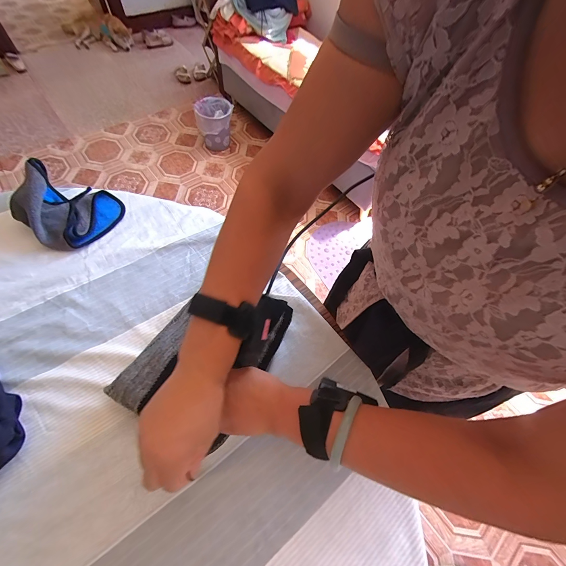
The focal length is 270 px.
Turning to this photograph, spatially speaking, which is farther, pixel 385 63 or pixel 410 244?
pixel 410 244

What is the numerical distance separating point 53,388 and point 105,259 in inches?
8.25

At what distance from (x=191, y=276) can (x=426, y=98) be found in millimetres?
401

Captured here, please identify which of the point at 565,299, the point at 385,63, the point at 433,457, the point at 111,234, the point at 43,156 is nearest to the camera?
the point at 565,299

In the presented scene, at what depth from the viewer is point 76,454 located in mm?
337

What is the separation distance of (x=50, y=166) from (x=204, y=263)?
188.1cm

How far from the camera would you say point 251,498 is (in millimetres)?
332

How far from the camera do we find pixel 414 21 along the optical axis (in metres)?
0.16

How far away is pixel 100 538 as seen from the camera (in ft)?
0.99

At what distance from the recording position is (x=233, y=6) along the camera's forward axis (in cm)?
154.0

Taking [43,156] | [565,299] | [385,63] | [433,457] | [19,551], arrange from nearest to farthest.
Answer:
[565,299] < [385,63] < [433,457] < [19,551] < [43,156]

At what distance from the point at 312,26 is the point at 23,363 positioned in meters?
2.29

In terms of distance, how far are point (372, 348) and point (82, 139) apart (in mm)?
2216

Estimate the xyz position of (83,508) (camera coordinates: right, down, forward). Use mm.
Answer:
(-227, 258, 312)

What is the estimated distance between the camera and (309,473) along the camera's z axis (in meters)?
0.35

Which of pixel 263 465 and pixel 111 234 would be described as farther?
pixel 111 234

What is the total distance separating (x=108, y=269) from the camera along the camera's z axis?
464 millimetres

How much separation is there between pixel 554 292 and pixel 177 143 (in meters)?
2.09

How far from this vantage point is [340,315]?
57.9cm

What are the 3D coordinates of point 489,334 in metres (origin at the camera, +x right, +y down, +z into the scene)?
(0.146, 0.037, 0.194)

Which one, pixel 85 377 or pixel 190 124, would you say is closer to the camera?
pixel 85 377

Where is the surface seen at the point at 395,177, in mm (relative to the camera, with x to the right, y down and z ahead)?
(87, -81, 211)

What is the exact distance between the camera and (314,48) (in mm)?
1525
